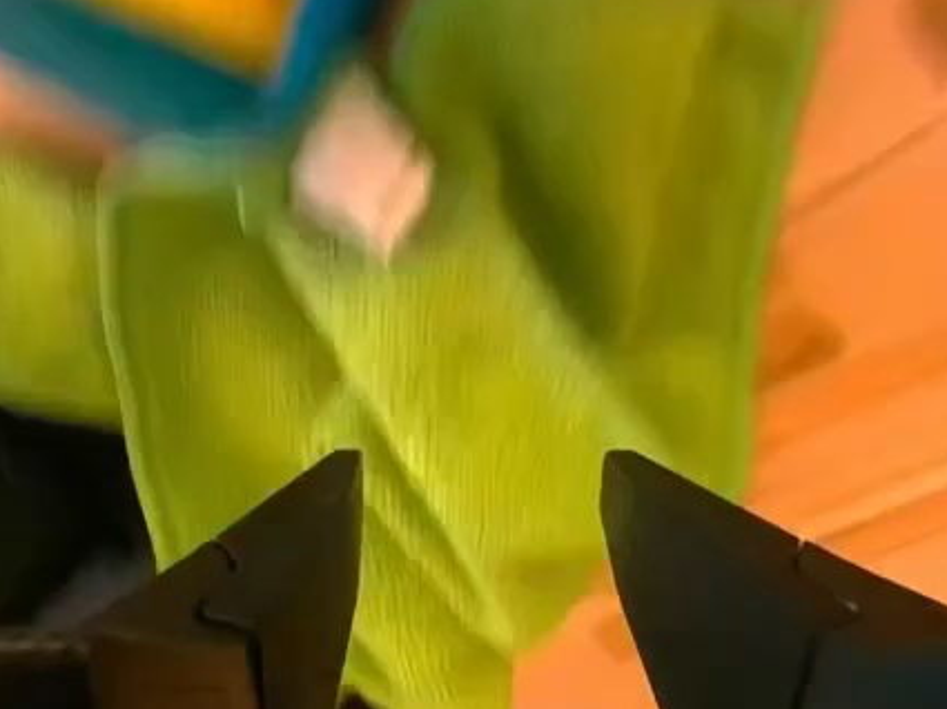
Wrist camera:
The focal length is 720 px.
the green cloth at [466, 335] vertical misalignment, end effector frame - 0.7cm up
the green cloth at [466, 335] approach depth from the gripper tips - 5.3cm
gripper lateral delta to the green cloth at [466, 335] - 0.2cm left
